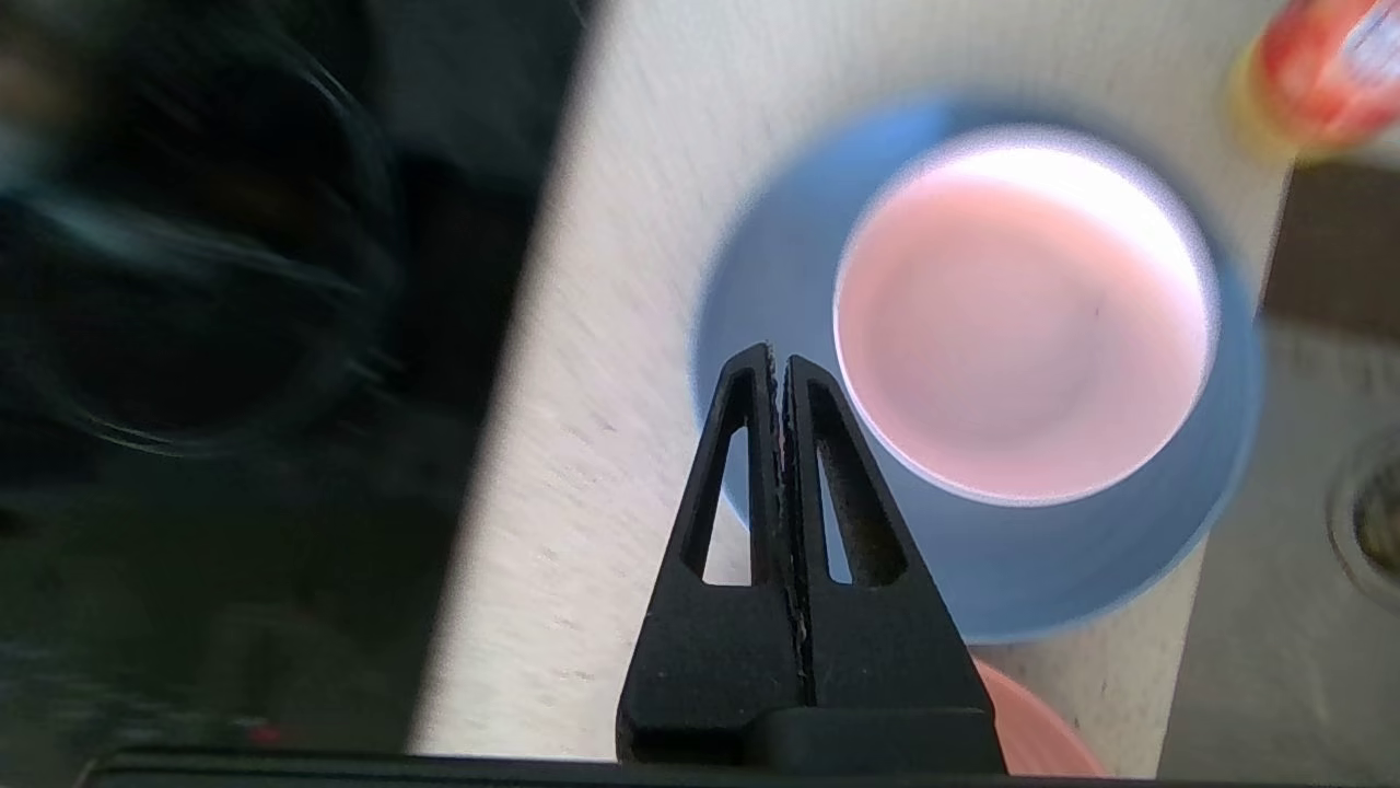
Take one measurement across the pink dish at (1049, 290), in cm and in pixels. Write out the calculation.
Physical size: about 12.8 cm
Edge pixels: (890, 450), (1158, 182)
Apparent size = sqrt((1158 - 890)^2 + (450 - 182)^2) = 379 px
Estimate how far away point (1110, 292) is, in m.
0.263
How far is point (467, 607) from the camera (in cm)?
27.7
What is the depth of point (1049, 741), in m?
0.252
